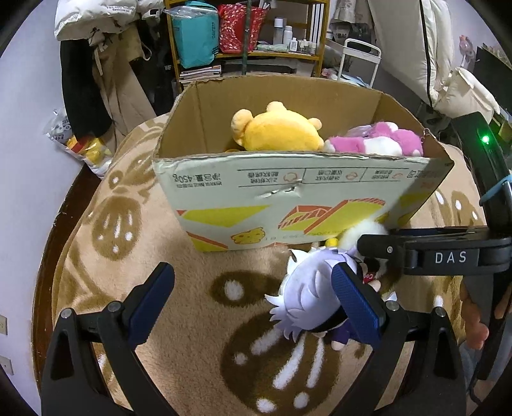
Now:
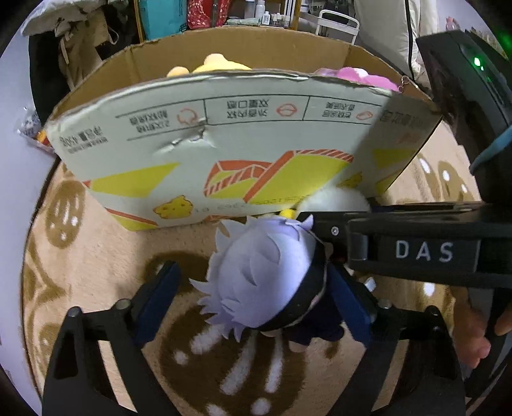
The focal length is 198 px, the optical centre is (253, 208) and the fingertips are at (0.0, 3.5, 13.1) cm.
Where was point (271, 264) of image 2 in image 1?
[328, 282]
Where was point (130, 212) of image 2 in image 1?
[209, 237]
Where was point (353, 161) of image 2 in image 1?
[384, 204]
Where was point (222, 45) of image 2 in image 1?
[275, 89]
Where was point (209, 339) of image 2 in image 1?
[267, 342]
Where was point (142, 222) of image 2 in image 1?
[215, 245]
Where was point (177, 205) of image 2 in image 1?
[253, 234]
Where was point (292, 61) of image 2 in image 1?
[334, 106]
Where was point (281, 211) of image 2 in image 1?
[326, 240]
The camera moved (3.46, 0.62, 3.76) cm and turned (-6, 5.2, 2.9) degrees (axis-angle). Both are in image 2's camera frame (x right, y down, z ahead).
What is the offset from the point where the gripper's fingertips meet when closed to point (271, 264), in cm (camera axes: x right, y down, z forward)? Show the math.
In image 1: (328, 282)
Lens distortion: too large to triangulate
Estimated depth ≈ 9.3 cm
Right of the camera = (x − centre x) × depth ÷ focal length = (271 − 253) × 9.3 ÷ 198 = 0.8 cm
Down from the camera = (y − centre y) × depth ÷ focal length = (264 − 208) × 9.3 ÷ 198 = 2.6 cm
From the fingertips = (right, down, depth) − fingertips = (0.8, 2.6, 9.3) − (0.0, 3.5, 13.1) = (0.8, -0.9, -3.8) cm
Would the fingertips close on that exact spot? maybe
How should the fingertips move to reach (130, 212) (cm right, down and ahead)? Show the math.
In image 1: (209, 237)
Lens distortion: too large to triangulate
Estimated depth ≈ 11.5 cm
Right of the camera ≈ -8.3 cm
Down from the camera ≈ 0.3 cm
From the fingertips = (right, down, depth) − fingertips = (-8.3, 0.3, 11.5) − (0.0, 3.5, 13.1) = (-8.3, -3.2, -1.6) cm
Would the fingertips close on that exact spot? no
